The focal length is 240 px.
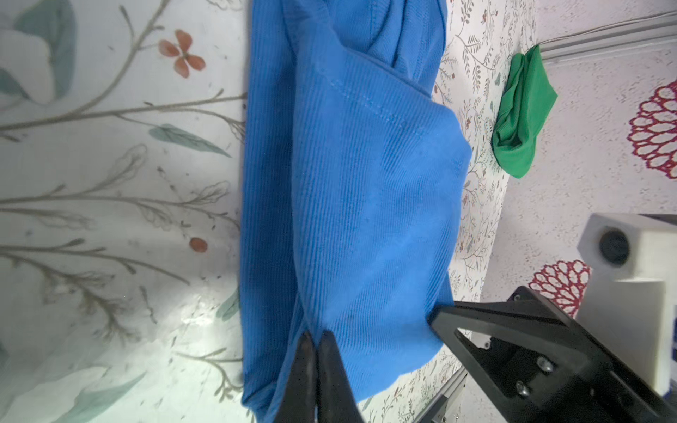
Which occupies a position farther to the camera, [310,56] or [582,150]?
[582,150]

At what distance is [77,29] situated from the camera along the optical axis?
0.226ft

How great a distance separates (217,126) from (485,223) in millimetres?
500

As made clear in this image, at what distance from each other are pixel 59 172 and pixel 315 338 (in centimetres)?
9.5

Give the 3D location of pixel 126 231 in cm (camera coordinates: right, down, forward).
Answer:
(-6.9, 0.7, 8.4)

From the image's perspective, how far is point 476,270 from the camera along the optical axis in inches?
18.27

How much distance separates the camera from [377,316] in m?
0.123

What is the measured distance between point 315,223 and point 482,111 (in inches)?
13.91

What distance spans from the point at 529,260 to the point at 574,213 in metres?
0.130

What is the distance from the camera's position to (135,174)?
0.274 feet

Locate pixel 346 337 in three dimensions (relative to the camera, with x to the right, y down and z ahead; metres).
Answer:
(0.012, 0.055, 0.108)

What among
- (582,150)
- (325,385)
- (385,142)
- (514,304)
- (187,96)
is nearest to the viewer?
(325,385)

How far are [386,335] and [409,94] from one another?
0.392ft

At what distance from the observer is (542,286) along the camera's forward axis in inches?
21.62

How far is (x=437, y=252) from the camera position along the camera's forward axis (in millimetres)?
155

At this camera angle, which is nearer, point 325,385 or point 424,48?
point 325,385

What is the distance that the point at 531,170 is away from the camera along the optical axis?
1.936 ft

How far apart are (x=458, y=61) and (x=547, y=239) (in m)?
0.538

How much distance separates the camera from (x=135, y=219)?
86mm

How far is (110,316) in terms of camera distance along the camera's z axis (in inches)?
3.36

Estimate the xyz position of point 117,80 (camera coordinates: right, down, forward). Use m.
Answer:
(-0.065, -0.039, 0.077)

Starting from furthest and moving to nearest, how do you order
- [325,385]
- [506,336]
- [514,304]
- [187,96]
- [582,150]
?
[582,150] → [514,304] → [506,336] → [187,96] → [325,385]

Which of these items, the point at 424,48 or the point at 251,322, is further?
the point at 424,48
